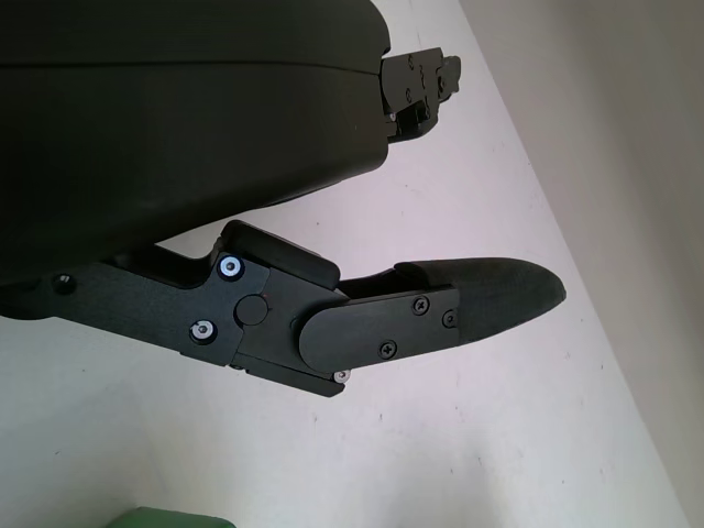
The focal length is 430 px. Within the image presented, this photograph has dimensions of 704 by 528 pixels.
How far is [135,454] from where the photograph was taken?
0.413 ft

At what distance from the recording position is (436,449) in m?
0.232

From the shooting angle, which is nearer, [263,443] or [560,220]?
[263,443]

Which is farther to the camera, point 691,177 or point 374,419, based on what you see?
point 691,177

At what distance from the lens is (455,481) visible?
238 millimetres

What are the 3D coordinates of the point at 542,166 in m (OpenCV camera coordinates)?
(0.219, -0.107, 0.490)

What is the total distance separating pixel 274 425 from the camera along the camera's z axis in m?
0.163

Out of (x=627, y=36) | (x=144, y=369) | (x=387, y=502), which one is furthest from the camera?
(x=627, y=36)

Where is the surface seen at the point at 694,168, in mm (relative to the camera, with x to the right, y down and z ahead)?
(341, -91, 425)

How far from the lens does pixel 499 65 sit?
0.471 meters

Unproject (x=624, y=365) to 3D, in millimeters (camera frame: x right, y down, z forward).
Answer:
(336, 130, 527)

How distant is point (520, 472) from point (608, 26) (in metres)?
0.419

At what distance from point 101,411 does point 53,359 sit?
0.020 meters

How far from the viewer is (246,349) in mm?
78

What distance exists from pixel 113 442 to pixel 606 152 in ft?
1.667

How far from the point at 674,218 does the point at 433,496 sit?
411 mm

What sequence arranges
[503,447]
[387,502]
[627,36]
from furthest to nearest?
[627,36] > [503,447] > [387,502]

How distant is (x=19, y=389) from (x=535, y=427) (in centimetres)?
32.3

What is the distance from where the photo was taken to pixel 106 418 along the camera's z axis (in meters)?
0.123

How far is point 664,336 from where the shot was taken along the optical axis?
1.629ft

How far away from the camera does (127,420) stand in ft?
0.416

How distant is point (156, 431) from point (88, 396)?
0.075 ft
